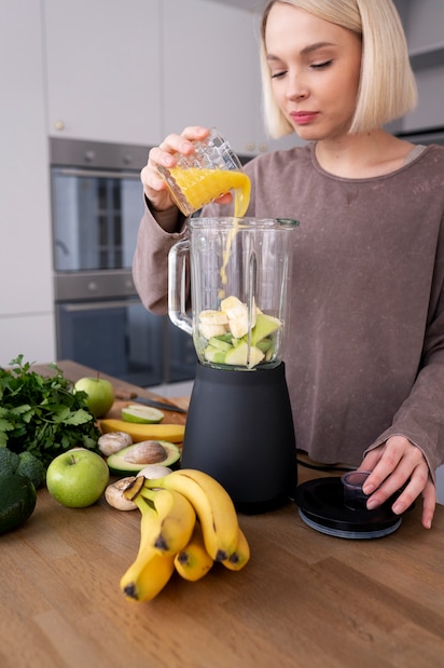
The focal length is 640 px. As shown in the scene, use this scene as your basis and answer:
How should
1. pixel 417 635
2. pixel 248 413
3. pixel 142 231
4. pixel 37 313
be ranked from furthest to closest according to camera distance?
pixel 37 313, pixel 142 231, pixel 248 413, pixel 417 635

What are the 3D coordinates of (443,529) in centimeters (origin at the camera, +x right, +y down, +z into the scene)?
(28, 24, 80)

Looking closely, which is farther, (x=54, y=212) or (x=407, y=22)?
(x=407, y=22)

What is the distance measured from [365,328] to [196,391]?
1.45ft

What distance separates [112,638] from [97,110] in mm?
2450

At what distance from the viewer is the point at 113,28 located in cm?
265

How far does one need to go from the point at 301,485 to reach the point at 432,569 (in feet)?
0.68

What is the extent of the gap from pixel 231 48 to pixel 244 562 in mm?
2856

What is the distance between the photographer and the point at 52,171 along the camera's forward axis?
2607 millimetres

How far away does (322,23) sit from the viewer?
999 mm

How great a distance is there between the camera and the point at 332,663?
54 cm

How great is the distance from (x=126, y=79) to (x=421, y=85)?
5.27ft

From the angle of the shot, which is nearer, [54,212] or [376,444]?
[376,444]

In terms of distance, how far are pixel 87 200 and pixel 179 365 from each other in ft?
2.97

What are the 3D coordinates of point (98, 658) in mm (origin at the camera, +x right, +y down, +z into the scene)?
(-105, 276, 545)

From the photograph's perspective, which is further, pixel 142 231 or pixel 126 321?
pixel 126 321

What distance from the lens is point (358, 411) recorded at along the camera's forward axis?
1.18 metres

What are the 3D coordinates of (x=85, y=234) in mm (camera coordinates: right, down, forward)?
(-589, -429, 2766)

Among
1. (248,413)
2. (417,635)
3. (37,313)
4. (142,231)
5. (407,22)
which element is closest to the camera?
(417,635)

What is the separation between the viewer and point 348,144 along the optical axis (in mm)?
1169

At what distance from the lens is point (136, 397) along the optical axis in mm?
1396

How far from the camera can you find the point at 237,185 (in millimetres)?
896

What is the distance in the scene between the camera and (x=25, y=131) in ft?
8.19
